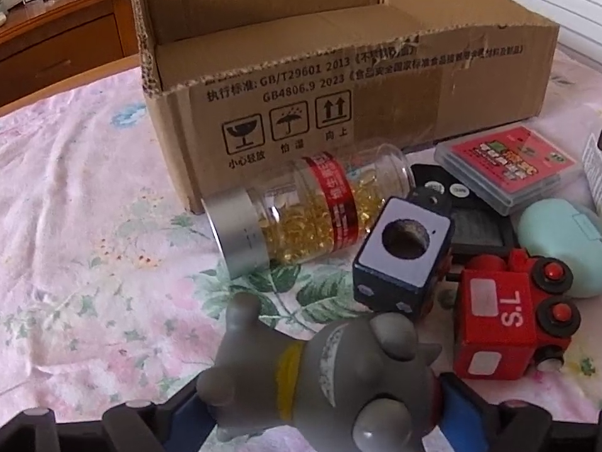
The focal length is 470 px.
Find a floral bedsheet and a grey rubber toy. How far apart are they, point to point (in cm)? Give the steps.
Floral bedsheet: pixel (80, 296), depth ≈ 21.1 cm
Grey rubber toy: pixel (360, 387), depth ≈ 12.1 cm
Gap in the image plane ≈ 13.3 cm
Depth gap = 21.1 − 12.1 = 9.0 cm
Total distance = √(gap in the image plane² + depth gap²) = √(13.3² + 9.0²) = 16.1 cm
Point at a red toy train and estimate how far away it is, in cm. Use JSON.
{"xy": [514, 316], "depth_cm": 16.7}
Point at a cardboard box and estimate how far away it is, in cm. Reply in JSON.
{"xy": [269, 63], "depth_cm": 20.0}
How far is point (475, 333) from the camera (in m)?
0.165
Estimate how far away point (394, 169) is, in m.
0.212
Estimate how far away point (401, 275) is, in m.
0.159
